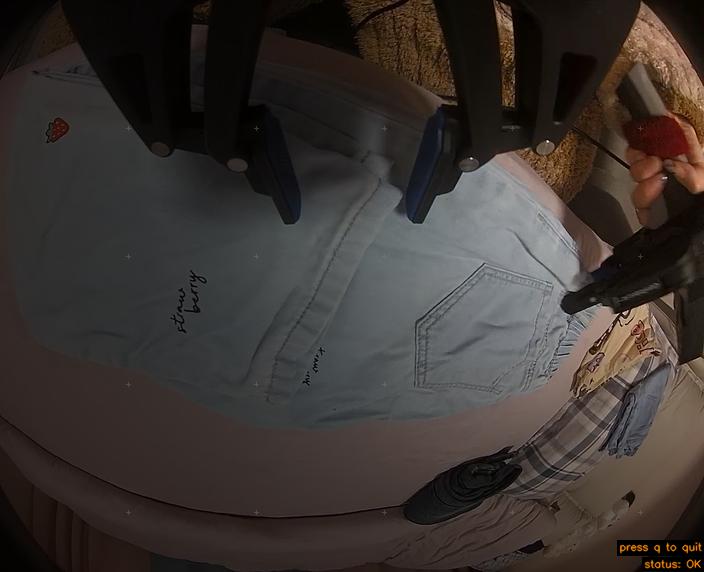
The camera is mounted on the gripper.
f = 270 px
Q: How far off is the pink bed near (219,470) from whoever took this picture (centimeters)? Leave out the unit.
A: 24.5
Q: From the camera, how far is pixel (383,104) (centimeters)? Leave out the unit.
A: 10.5
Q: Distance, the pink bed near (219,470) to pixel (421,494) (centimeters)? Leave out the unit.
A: 43.3
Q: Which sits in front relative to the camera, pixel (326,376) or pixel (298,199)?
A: pixel (298,199)
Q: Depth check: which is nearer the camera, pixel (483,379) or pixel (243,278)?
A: pixel (243,278)
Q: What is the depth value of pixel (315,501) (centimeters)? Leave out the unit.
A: 35.7
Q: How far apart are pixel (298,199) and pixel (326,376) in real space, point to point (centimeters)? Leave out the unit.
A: 11.0
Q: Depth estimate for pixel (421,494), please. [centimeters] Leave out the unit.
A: 43.5
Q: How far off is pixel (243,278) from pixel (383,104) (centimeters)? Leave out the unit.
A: 10.9
